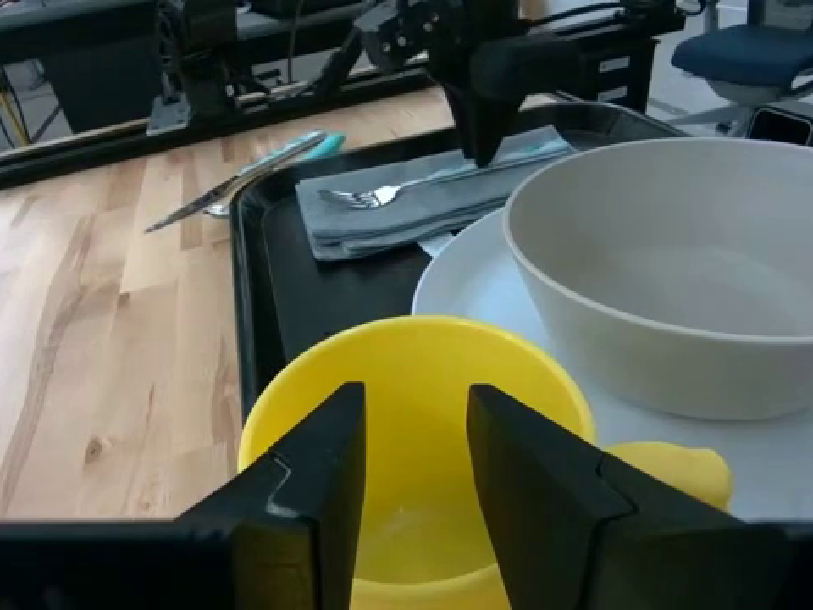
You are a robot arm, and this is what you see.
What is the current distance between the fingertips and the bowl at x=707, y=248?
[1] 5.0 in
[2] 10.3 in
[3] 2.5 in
2
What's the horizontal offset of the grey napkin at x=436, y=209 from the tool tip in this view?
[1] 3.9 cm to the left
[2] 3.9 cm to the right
2
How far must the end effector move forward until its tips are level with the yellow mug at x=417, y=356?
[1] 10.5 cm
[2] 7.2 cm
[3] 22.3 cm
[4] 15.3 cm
2
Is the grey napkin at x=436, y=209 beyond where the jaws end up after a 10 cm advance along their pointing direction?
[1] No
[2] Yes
2
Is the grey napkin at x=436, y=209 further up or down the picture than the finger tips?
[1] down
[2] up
2
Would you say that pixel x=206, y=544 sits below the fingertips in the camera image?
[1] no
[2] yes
2
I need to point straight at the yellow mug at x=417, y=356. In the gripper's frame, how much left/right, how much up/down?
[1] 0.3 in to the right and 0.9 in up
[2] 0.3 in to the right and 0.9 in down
2
